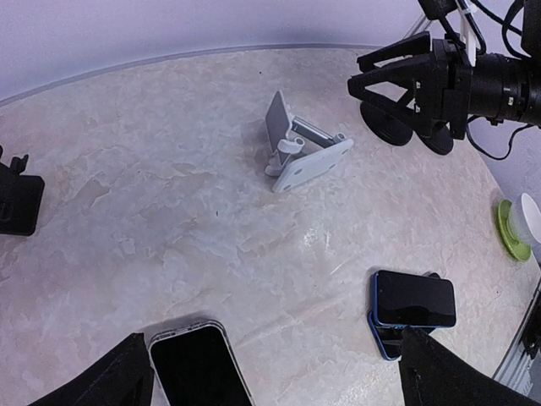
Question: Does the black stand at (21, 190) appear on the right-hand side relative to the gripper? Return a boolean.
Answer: False

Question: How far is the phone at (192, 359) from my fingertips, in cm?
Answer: ~18.4 cm

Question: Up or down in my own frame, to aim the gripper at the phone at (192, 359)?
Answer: Down

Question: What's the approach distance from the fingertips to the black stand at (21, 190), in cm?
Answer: ~17.5 cm

